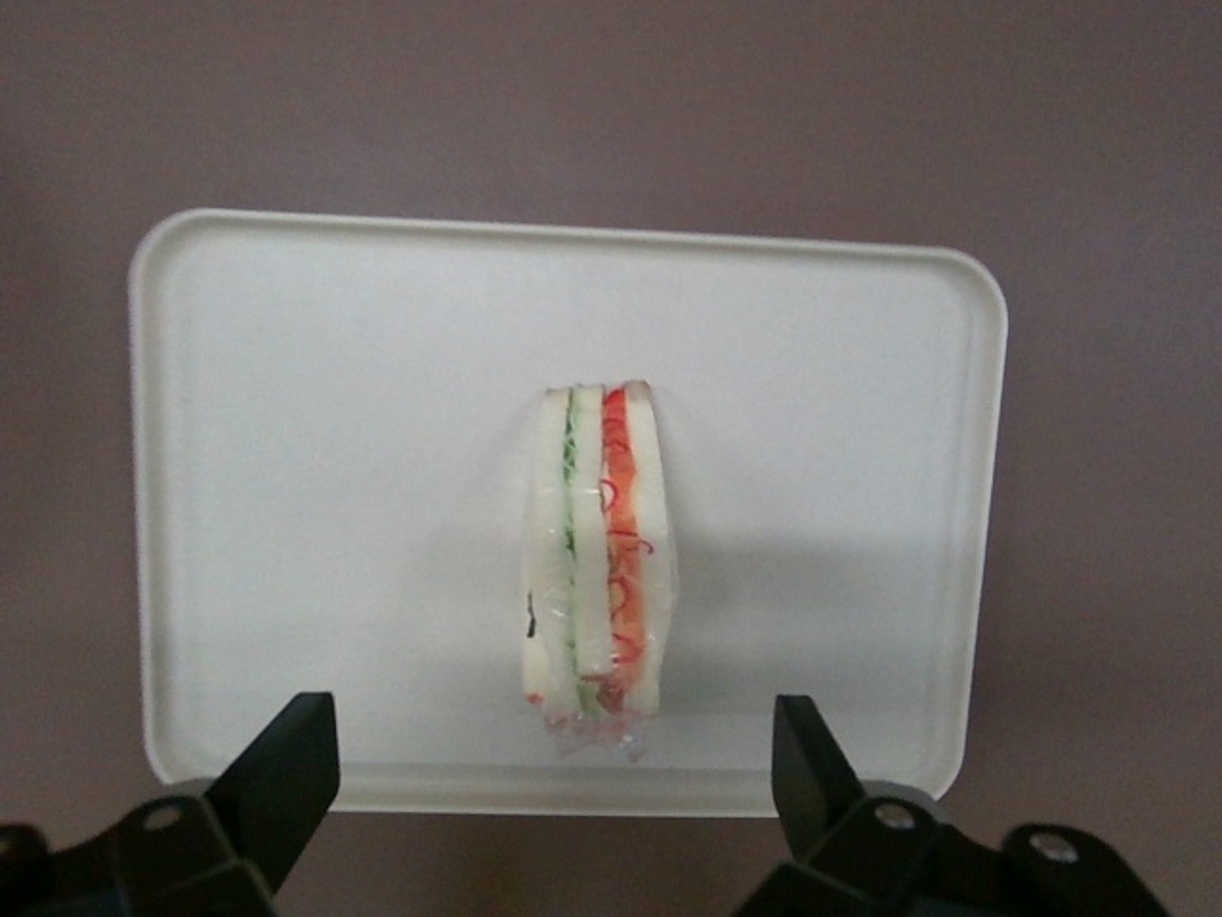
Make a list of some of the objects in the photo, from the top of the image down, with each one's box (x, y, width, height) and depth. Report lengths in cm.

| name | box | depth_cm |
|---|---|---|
| white tray | [130, 210, 876, 606] | 32.3 |
| wrapped sandwich | [523, 380, 155, 377] | 26.7 |

